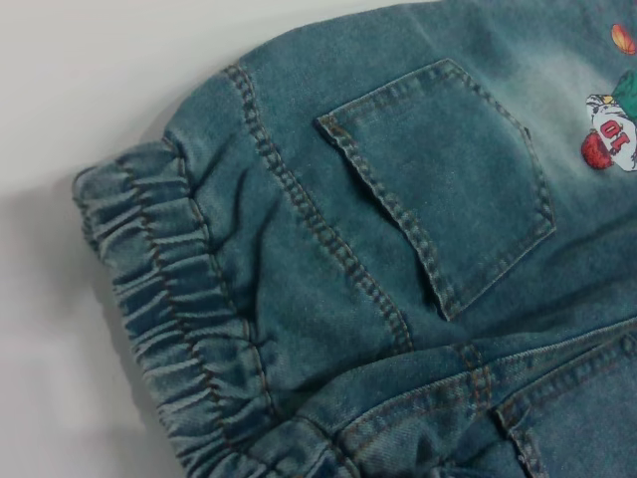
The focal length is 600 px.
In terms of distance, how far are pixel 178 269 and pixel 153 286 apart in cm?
1.1

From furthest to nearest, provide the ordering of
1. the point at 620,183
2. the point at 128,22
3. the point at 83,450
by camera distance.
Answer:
the point at 620,183 > the point at 128,22 > the point at 83,450

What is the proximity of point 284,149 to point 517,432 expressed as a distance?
16.6 cm

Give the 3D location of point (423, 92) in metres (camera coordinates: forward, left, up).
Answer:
(0.339, -0.062, 0.084)

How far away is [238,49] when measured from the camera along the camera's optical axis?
11.92 inches

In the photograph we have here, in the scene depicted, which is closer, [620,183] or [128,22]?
[128,22]

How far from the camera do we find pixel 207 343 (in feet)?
0.732

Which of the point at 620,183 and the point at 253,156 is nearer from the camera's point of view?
the point at 253,156

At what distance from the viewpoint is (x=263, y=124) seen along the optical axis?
10.94 inches

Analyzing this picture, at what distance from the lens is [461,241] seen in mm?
311

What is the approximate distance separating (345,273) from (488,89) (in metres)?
0.176

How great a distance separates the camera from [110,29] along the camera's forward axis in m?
0.274

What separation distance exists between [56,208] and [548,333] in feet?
0.693

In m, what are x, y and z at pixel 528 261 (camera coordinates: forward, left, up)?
(0.331, -0.117, -0.010)

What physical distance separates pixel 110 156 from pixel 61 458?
11.7 centimetres

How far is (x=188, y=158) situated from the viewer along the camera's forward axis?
239 mm

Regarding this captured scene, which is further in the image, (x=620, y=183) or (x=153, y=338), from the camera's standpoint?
(x=620, y=183)

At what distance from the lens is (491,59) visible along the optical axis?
380 mm

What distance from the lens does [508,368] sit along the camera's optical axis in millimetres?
251

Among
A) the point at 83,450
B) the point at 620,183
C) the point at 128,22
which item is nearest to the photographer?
the point at 83,450

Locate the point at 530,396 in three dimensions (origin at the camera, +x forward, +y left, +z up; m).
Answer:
(0.281, -0.101, -0.071)

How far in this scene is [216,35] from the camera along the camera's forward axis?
300mm

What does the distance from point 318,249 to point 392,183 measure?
6.3cm
